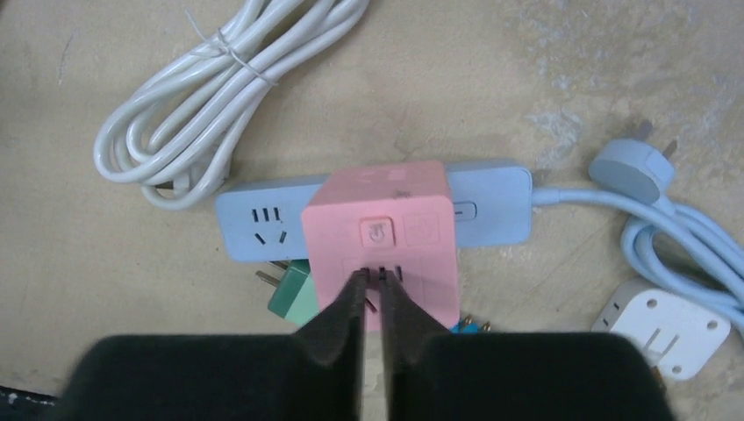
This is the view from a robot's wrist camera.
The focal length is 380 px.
Question: Scanning the image left to right, which of the pink socket block at (378, 214) or the light-blue power strip would the arm reach last? Return JSON.
Answer: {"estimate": "the pink socket block"}

Question: Seen from the camera, does reaching the light-blue power strip from its left put the hand between the pink socket block at (378, 214) and the light-blue power strip? Return JSON.
Answer: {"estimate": "no"}

